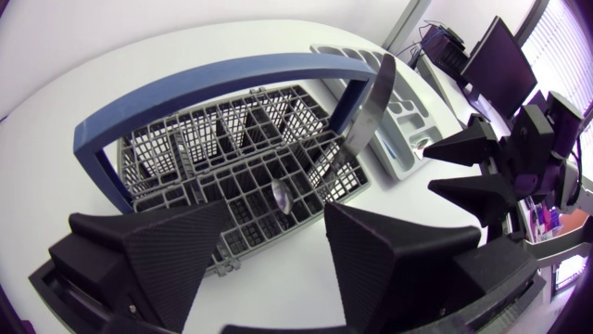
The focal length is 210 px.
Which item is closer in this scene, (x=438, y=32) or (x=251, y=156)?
(x=251, y=156)

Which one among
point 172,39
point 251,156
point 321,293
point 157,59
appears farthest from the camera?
point 172,39

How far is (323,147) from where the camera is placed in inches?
8.25

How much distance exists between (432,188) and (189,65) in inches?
18.50

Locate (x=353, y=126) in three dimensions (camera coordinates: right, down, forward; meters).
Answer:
(0.046, -0.018, 0.143)

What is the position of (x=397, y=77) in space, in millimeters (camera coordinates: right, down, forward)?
(330, -222, 542)

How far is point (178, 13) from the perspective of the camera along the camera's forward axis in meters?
0.428

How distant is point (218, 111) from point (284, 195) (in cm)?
10.9

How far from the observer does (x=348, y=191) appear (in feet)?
0.649

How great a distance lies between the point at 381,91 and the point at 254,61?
0.255ft

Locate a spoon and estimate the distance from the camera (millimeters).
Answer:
(280, 197), 152 millimeters

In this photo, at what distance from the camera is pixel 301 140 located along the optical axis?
0.201 metres

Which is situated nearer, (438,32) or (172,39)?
(172,39)

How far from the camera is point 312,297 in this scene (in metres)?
0.230

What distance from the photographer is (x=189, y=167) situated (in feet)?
0.531

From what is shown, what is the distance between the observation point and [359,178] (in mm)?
207

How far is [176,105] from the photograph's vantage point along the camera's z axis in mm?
79

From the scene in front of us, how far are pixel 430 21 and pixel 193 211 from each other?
5.820ft
